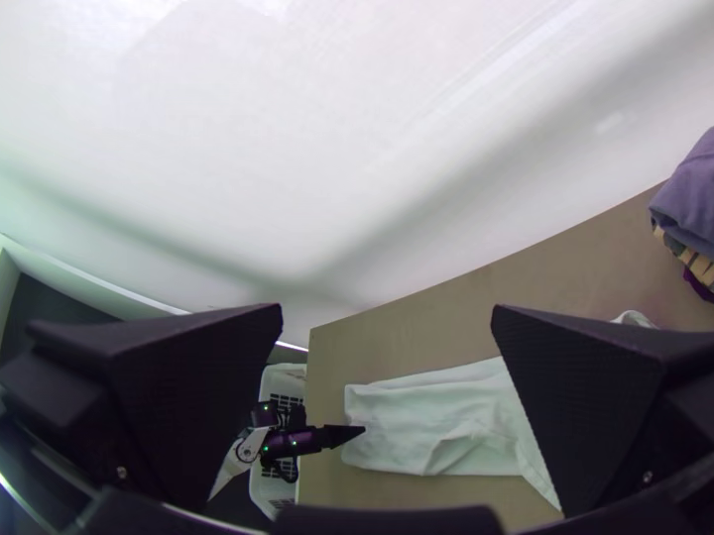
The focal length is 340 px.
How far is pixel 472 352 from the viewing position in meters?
0.503

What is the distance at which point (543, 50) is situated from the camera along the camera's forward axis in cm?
26.0

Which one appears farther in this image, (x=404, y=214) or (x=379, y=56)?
(x=404, y=214)

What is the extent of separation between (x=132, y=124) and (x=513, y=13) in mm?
503

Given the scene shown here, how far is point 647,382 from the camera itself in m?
0.038

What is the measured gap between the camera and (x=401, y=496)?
20.27 inches

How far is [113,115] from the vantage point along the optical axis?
363 mm

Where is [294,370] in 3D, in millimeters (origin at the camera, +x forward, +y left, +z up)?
(1061, 206, -335)

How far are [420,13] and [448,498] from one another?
64.4 cm

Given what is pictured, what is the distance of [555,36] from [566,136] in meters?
0.149

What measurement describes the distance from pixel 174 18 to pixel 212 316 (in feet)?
1.172

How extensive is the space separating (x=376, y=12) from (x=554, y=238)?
1.256 feet

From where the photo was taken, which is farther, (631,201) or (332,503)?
(332,503)

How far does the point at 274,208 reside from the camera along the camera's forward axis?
546 millimetres

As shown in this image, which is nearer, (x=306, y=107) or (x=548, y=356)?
(x=548, y=356)

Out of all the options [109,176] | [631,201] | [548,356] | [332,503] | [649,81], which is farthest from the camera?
[332,503]

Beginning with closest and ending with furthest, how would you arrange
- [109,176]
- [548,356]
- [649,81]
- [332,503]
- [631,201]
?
[548,356]
[649,81]
[631,201]
[109,176]
[332,503]

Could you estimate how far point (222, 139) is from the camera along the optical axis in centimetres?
41.4

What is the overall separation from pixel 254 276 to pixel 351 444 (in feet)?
1.444

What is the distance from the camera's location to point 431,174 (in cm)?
45.1

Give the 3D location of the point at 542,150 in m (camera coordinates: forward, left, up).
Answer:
(0.383, -0.245, 0.152)

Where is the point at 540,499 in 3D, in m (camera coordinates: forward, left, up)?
(0.319, -0.225, -0.315)

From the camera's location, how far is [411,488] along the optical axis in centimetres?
50.5
